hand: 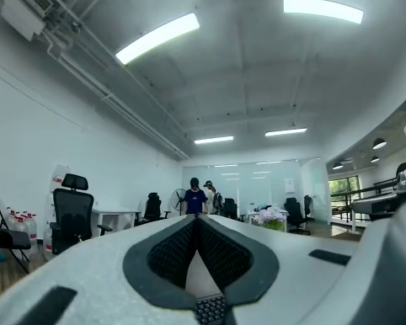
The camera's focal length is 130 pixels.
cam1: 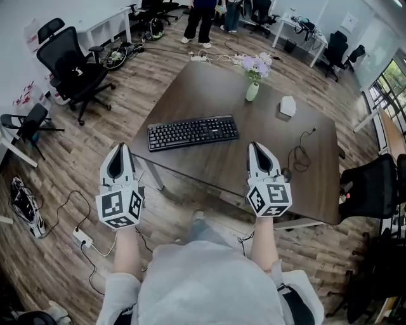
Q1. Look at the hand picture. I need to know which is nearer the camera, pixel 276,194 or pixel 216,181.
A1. Pixel 276,194.

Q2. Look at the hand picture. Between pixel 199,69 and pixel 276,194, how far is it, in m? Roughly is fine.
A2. About 4.1 meters.

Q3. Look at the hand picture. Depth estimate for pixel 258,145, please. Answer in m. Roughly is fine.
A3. About 4.4 meters.

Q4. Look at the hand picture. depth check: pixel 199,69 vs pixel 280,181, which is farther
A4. Pixel 280,181.

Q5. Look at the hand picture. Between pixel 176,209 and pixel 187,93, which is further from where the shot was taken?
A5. Pixel 176,209.

